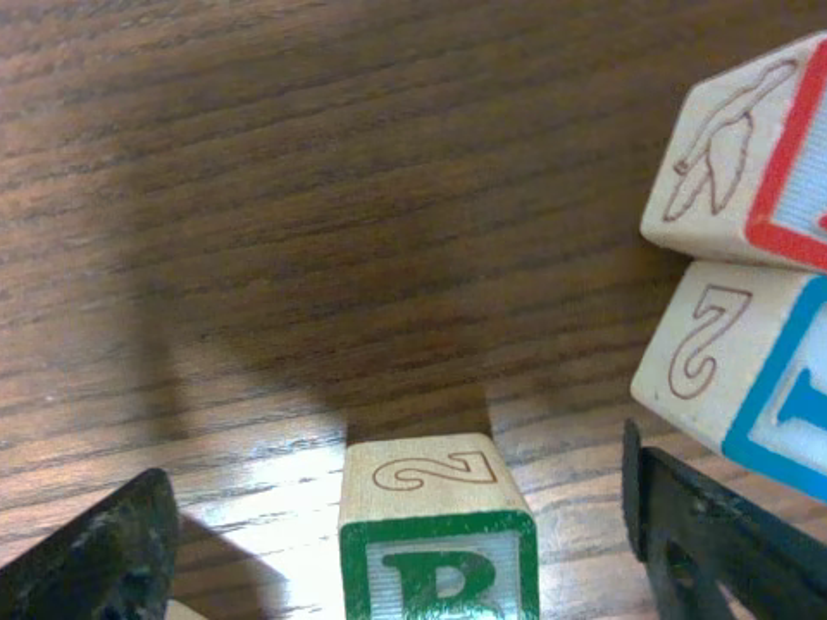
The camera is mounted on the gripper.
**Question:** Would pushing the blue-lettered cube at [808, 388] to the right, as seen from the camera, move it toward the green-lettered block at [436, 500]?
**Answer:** No.

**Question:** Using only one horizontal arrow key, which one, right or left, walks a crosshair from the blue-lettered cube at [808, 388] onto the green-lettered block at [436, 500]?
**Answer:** Left.

